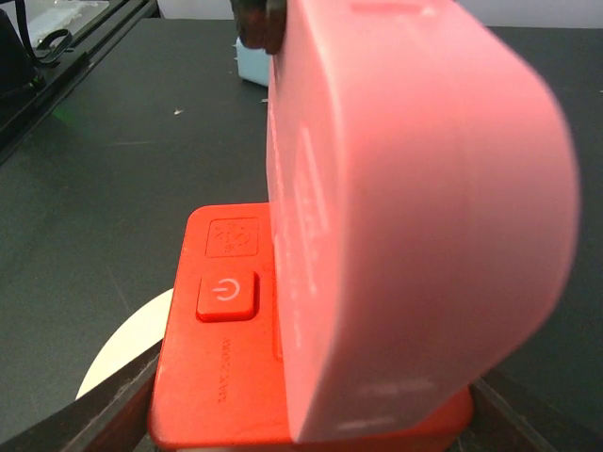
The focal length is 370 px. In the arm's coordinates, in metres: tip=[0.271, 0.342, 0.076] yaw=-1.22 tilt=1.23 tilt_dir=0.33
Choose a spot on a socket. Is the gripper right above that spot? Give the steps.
Socket: pixel (220, 377)
Where the gripper would land: (297, 436)
Gap right in the picture ≈ -0.018 m
Gap up in the picture ≈ -0.016 m (as if seen from straight overhead; perspective puts the point's pixel above the landing spot)
Picture right, in the arm's axes = (cos(yaw), sin(yaw)) = (cos(-1.22), sin(-1.22)) = (0.344, -0.939)
Picture up, in the arm's axes = (-sin(yaw), cos(yaw)) = (0.939, 0.344)
Move = gap right · picture right + gap up · picture up = -0.018 · (0.344, -0.939) + (-0.016) · (0.939, 0.344) = (-0.021, 0.011) m
Goal = tip + move = (0.271, 0.342) + (-0.021, 0.011) = (0.250, 0.353) m
Length of the move = √((-0.021)² + 0.011²) = 0.024 m
Lined up (within 0.02 m)? 0.024 ≥ 0.02, so no
